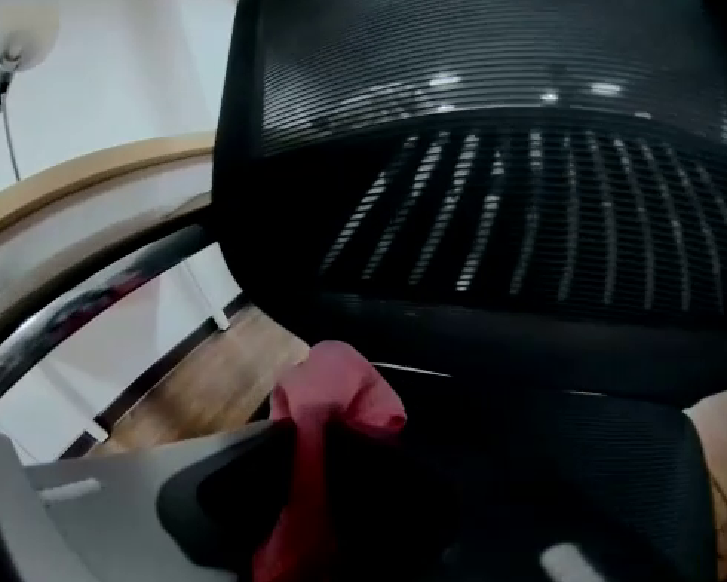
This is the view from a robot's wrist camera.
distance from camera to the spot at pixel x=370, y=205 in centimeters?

13.5 centimetres

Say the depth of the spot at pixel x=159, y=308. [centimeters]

85.4 centimetres

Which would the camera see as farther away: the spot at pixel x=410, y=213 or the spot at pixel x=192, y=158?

the spot at pixel x=192, y=158

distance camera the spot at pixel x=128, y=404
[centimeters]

64.8 centimetres

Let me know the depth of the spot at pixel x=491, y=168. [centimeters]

11.3 centimetres

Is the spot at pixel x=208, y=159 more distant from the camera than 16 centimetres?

yes

